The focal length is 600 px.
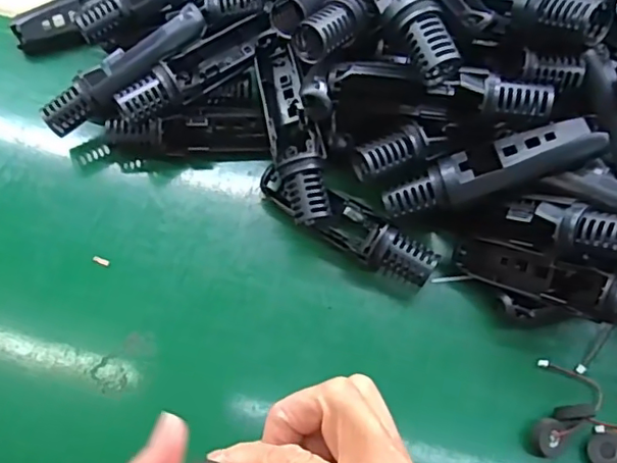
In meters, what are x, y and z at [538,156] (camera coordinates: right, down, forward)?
(0.126, -0.040, 0.341)

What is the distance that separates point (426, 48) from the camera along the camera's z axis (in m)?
0.322

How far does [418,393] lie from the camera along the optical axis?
1.184 feet

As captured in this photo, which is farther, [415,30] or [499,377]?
[499,377]

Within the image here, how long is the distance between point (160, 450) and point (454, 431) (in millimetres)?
194

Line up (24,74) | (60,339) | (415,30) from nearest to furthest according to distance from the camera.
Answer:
(415,30) → (60,339) → (24,74)

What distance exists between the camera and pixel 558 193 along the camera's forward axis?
1.150ft

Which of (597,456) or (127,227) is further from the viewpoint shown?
(127,227)

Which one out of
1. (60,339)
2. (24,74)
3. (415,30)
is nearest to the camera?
(415,30)

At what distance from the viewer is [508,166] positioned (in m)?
0.343

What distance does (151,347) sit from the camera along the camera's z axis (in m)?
0.361

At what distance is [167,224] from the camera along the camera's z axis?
0.396 metres

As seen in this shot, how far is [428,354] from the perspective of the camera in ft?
1.223

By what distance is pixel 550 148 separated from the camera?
0.339 m

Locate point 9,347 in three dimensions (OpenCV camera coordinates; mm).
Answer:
(-187, 73, 358)

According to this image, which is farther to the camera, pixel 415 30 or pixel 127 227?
pixel 127 227

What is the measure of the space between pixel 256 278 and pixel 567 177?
0.191 metres

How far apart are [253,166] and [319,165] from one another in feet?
0.224

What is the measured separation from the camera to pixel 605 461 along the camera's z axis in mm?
342

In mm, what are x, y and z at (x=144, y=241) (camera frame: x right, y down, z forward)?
(-110, 7, 389)

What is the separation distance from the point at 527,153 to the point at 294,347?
0.173 meters

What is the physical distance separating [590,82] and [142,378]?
0.326 m

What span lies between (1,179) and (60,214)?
0.052 metres
